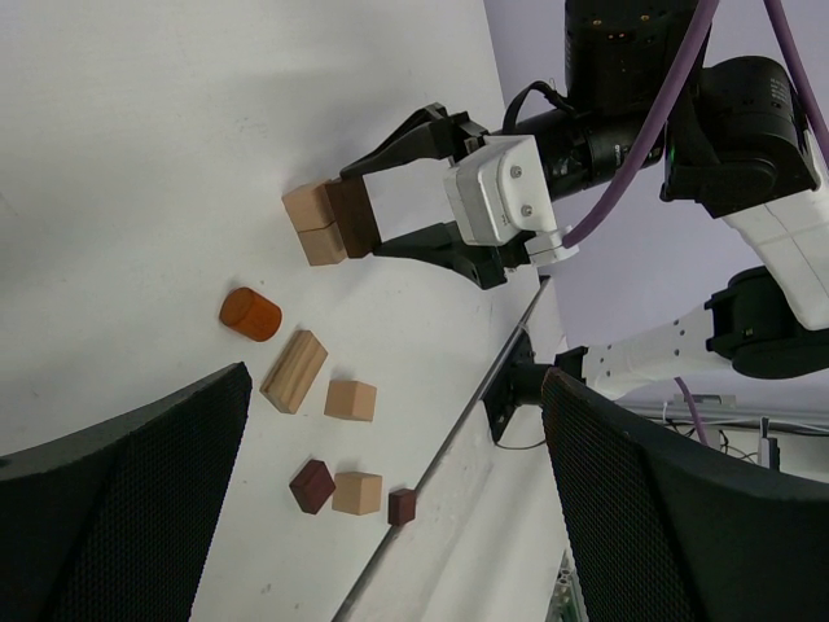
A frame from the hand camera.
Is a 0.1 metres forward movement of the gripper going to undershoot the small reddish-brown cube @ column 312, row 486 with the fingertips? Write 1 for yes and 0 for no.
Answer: 0
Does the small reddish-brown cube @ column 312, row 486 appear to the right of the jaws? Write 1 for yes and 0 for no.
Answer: 0
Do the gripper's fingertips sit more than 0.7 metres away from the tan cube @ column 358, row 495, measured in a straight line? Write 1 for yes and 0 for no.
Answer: 0
